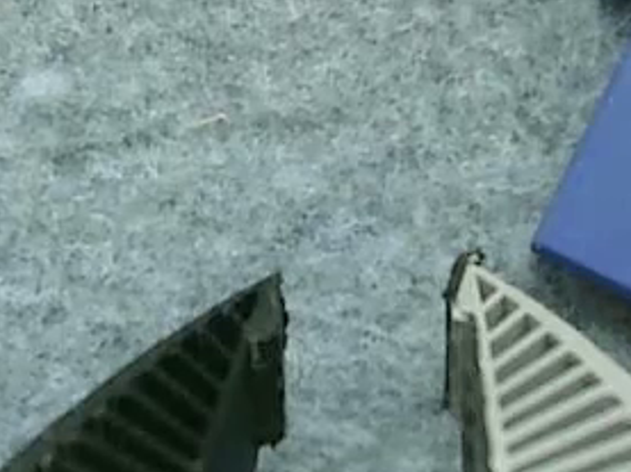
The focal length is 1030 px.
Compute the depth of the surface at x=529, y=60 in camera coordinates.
Roughly 136 mm from the viewpoint.
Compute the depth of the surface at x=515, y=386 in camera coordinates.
Roughly 103 mm from the viewpoint.
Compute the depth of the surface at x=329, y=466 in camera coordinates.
Roughly 140 mm from the viewpoint.
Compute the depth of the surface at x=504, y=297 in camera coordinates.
Roughly 115 mm from the viewpoint.
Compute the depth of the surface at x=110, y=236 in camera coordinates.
Roughly 145 mm from the viewpoint.
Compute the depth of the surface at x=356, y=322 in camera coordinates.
Roughly 139 mm from the viewpoint.
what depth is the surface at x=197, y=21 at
Maybe 143 mm.
